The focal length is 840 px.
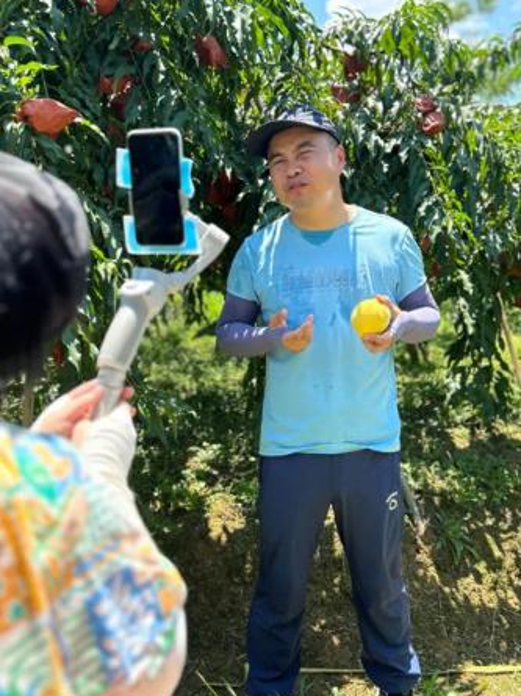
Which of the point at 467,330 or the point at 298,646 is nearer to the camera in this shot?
the point at 298,646

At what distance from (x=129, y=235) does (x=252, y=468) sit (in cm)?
266

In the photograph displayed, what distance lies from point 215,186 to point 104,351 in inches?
68.9

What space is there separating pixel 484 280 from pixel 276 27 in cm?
137

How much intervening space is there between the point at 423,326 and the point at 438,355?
4161mm

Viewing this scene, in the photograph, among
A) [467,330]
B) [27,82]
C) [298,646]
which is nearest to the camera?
[27,82]

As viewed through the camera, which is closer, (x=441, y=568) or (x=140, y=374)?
(x=140, y=374)

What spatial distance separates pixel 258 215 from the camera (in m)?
2.78

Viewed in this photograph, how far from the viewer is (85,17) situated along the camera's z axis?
231 cm

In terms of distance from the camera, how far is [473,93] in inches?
157

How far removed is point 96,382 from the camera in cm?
109

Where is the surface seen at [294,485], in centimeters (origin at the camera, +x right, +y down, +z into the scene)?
(9, 35, 213)

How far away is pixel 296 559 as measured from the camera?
2.18 metres

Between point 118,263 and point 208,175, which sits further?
point 208,175

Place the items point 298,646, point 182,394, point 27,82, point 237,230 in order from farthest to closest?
point 182,394 > point 237,230 > point 298,646 > point 27,82

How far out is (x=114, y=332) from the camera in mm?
1099

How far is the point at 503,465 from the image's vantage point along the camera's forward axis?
3.92 m

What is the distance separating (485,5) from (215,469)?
52.6 feet

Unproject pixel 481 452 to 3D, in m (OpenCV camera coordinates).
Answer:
(1.06, 0.50, 4.08)

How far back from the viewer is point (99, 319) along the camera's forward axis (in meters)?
2.11

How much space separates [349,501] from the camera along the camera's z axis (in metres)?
2.13

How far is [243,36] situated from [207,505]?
184cm

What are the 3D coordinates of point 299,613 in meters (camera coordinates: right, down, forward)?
(0.10, 0.71, 2.26)
